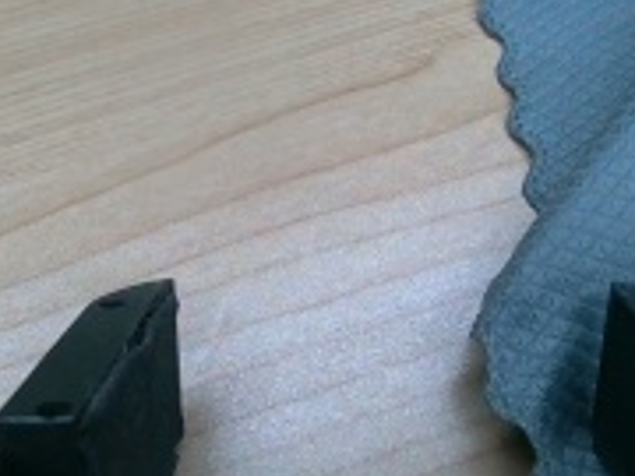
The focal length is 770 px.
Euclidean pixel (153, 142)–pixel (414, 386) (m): 0.063
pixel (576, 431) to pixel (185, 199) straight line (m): 0.071
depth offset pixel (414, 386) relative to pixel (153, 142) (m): -0.026
